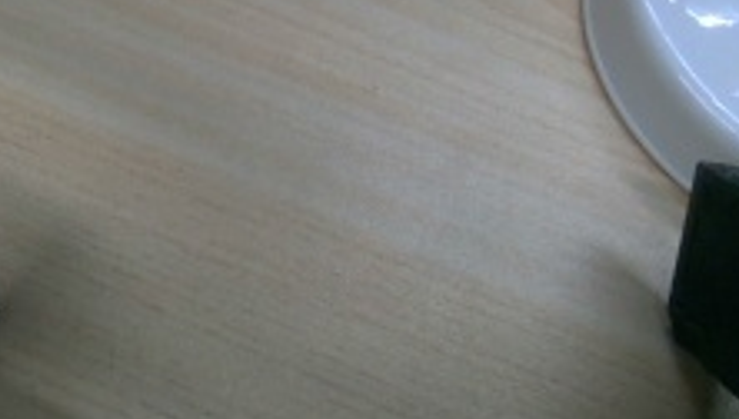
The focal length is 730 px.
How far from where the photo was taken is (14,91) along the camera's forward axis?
104mm

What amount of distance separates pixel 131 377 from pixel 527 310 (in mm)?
53

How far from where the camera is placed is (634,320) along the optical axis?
10.4 centimetres

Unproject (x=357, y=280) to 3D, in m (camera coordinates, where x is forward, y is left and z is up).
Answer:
(0.101, 0.002, -0.010)

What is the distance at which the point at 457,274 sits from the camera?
103 millimetres

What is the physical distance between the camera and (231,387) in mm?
93

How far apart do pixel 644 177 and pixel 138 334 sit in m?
0.075

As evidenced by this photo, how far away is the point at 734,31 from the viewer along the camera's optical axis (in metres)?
0.109

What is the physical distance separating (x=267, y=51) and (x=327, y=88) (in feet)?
0.038

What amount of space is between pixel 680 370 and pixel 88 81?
0.092m

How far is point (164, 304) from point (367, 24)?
2.16 inches

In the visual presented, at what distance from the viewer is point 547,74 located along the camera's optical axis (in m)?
0.117

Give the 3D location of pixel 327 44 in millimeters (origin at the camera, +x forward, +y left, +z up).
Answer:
(115, 7, 26)

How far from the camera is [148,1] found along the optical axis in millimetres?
114

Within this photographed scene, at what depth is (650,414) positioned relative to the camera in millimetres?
99

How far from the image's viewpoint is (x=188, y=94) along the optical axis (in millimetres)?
108

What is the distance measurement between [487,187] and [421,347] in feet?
0.084

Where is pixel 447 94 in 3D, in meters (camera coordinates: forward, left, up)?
(0.114, -0.012, 0.018)
